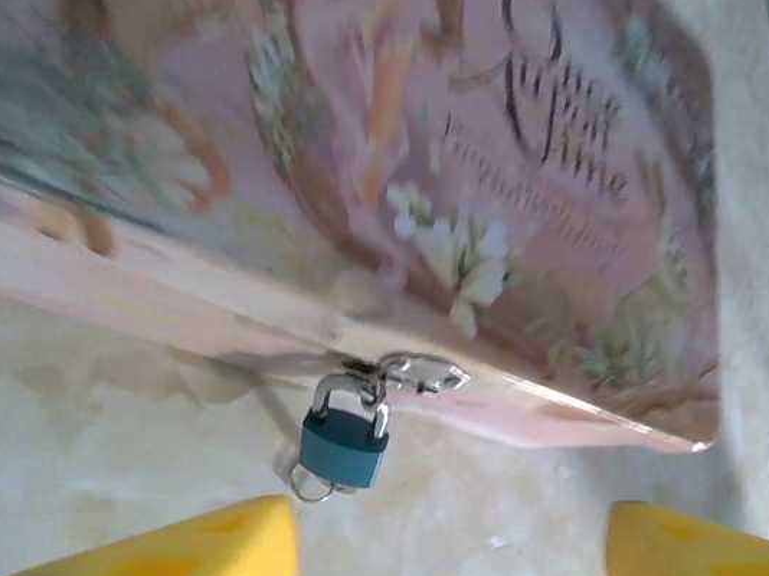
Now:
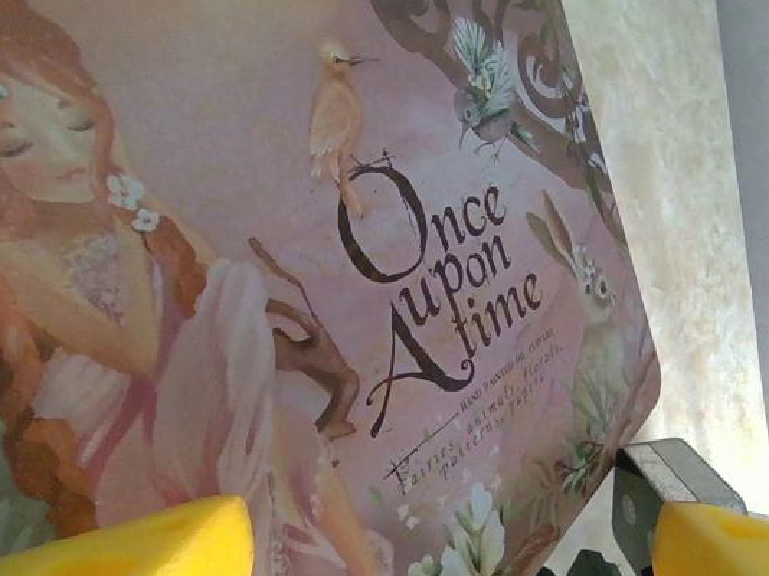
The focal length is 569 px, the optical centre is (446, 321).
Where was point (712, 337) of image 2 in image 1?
out of view
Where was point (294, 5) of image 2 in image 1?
out of view
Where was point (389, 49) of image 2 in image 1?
out of view
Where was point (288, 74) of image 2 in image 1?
out of view
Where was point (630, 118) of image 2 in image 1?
hidden
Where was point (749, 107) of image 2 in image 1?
out of view
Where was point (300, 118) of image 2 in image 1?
out of view
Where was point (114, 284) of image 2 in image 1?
out of view
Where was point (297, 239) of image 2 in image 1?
out of view
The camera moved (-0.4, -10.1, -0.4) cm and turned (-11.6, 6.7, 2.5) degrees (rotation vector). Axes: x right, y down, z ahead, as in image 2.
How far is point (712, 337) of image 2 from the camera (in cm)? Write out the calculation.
Same point in image 1: out of view, so can't triangulate
Depth by eye ≈ 50.0 cm
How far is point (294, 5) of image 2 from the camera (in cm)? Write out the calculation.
Same point in image 1: out of view, so can't triangulate
Depth by eye ≈ 11.5 cm
